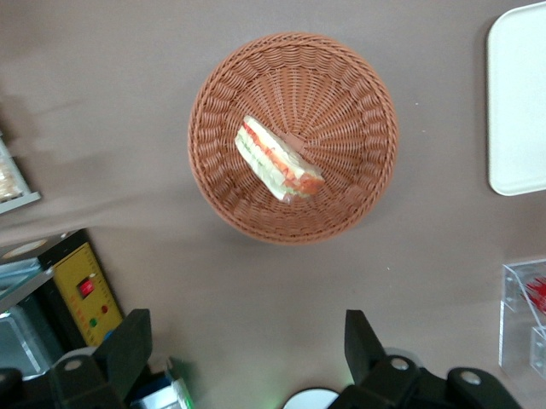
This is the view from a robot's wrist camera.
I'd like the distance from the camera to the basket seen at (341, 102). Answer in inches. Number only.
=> 18.9
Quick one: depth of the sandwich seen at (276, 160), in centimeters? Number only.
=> 41.6
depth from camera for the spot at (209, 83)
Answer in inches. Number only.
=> 17.3
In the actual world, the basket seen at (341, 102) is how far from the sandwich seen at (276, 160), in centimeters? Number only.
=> 14.9
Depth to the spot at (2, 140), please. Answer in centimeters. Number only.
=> 52.1
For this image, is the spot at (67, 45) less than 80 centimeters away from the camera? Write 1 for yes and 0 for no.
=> 1
